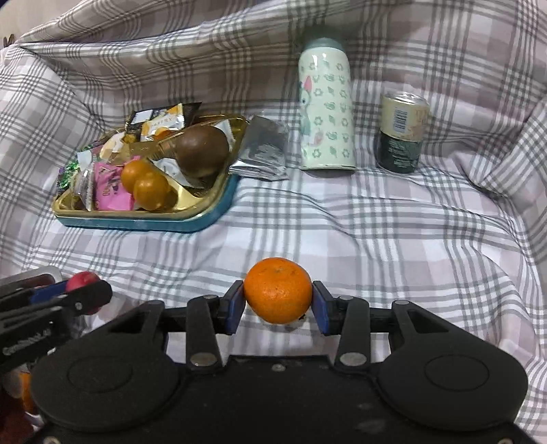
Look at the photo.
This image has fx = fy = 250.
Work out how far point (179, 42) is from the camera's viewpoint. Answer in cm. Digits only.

24.6

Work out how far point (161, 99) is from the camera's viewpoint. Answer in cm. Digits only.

35.9

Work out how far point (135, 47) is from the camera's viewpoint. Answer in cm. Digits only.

25.1

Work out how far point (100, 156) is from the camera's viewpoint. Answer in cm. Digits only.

30.7

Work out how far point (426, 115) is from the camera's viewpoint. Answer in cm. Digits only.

23.4

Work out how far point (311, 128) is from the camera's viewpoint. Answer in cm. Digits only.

26.3

